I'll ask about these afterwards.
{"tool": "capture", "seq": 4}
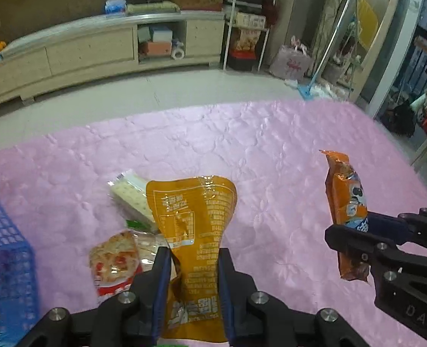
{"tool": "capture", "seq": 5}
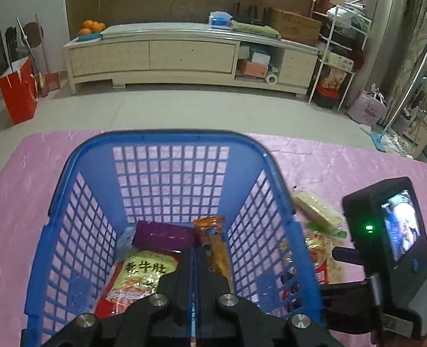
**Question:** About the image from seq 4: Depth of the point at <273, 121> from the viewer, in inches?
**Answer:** 15.8

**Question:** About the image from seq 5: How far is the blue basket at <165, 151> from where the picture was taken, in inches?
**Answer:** 8.2

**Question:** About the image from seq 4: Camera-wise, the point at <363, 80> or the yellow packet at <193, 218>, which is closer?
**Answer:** yellow packet at <193, 218>

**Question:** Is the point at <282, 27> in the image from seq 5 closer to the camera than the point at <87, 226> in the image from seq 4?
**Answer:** No.

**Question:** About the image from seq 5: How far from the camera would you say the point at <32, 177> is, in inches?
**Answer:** 11.5

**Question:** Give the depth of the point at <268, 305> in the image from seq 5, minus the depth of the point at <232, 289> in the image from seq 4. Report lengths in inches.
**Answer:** 2.9

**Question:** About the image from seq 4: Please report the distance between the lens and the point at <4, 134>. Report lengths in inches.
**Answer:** 34.6

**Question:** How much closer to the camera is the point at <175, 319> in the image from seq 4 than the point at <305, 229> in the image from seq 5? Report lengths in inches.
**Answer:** 7.8

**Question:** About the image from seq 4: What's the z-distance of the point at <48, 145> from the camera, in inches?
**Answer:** 11.6

